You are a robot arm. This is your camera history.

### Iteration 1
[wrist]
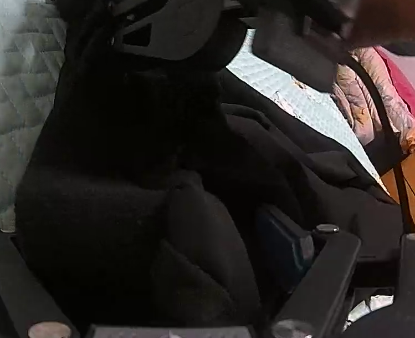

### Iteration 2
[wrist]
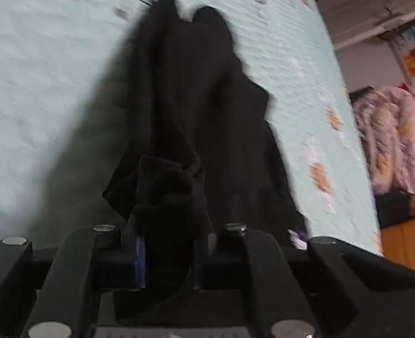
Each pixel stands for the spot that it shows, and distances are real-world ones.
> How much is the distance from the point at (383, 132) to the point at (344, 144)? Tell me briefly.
Around 0.89 metres.
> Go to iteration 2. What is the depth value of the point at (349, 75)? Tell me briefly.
The point at (349, 75) sits about 2.88 metres away.
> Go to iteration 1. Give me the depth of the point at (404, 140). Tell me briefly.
1.58 metres from the camera.
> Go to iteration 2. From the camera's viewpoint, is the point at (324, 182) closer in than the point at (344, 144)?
Yes
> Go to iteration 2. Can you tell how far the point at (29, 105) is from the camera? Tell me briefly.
Around 0.18 metres.
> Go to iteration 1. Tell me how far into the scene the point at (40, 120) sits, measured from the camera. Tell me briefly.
The point at (40, 120) sits about 0.18 metres away.
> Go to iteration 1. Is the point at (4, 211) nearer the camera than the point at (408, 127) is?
Yes
